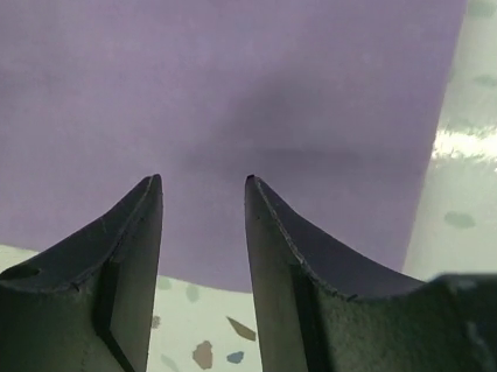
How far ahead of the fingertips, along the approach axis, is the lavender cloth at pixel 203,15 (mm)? 81 mm
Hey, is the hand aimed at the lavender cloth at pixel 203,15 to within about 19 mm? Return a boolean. true
